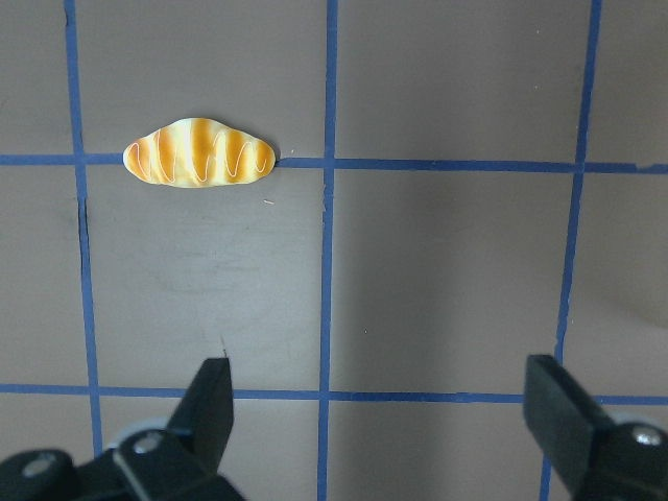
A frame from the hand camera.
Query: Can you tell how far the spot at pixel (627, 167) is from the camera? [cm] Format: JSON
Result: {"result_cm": 46.7}
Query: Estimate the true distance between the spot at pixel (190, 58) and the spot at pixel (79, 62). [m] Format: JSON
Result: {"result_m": 0.103}
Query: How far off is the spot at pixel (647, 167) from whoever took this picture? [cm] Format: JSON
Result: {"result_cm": 46.7}
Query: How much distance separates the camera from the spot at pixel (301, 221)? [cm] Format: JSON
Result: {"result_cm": 47.7}
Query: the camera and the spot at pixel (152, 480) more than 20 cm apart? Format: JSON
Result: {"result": false}
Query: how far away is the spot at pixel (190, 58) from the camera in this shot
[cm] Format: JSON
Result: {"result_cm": 45.0}
